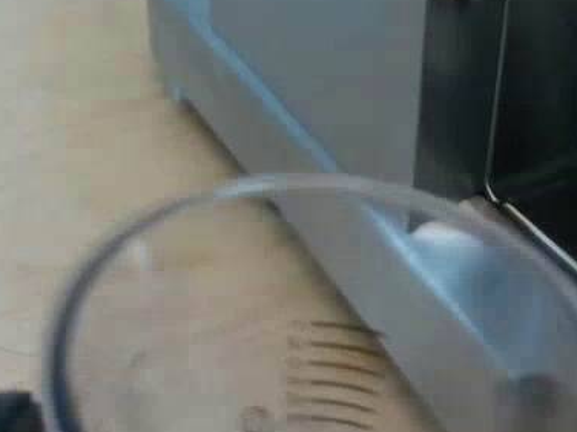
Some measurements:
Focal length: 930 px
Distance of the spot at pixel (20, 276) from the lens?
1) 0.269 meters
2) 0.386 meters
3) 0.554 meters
1) 0.269 meters
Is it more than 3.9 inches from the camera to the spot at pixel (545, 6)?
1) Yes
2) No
1) Yes
